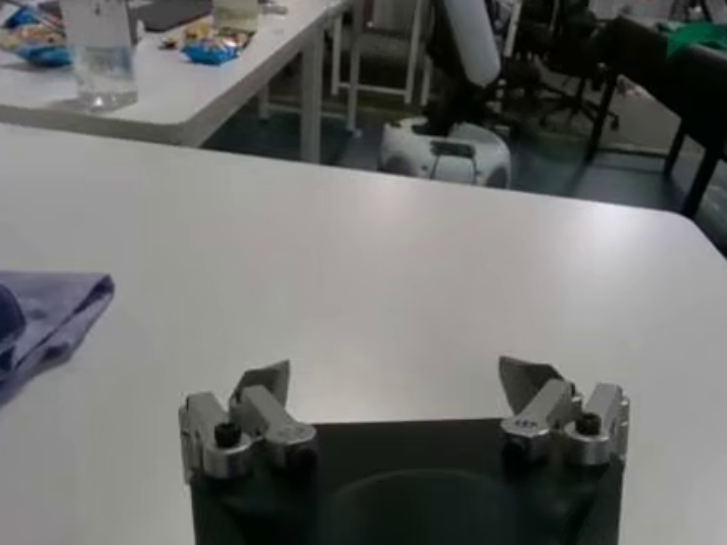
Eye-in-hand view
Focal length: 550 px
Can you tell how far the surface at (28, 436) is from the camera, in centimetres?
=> roughly 28.4 cm
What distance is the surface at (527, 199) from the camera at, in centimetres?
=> roughly 57.5 cm
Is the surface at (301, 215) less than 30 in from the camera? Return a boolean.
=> true
